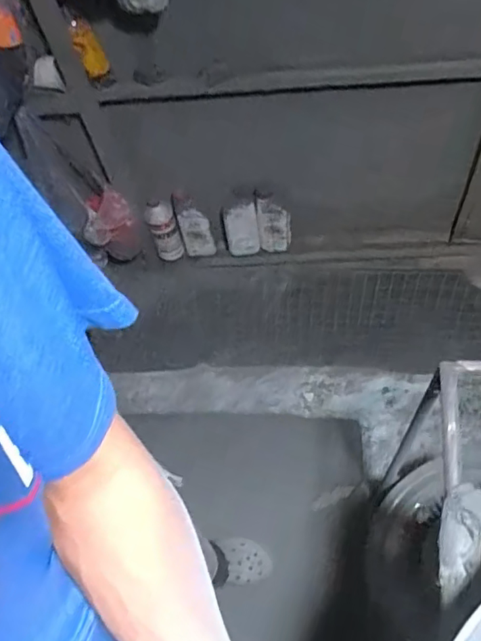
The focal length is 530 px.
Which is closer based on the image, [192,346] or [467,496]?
[467,496]

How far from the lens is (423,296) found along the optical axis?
5.008 ft

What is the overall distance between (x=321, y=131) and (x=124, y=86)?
45.5 cm

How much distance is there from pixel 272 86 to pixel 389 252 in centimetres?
60.2

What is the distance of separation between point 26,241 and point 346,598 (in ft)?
3.793

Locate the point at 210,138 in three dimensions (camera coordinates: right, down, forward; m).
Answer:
(-0.065, -0.425, 1.307)

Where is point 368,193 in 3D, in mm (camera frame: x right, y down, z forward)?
(361, -351, 1495)

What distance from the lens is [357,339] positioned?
1446 millimetres

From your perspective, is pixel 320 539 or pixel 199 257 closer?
pixel 320 539

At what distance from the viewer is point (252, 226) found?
4.913 ft

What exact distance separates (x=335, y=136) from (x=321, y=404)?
67.3 centimetres

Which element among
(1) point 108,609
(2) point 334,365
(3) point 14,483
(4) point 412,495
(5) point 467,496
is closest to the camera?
(3) point 14,483

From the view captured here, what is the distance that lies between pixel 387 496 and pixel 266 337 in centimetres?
60.3

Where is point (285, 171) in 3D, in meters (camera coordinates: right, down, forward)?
(0.120, -0.377, 1.388)

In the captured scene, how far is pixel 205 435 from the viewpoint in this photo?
4.528 ft

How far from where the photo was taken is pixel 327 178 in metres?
1.418

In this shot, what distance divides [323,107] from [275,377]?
672mm

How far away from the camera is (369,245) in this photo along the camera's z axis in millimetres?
1580

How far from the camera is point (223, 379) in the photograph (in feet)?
4.741

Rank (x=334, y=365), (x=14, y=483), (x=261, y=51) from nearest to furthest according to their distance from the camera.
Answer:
(x=14, y=483)
(x=261, y=51)
(x=334, y=365)

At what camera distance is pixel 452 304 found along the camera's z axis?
148.2 centimetres

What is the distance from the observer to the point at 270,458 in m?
1.303

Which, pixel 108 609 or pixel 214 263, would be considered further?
pixel 214 263
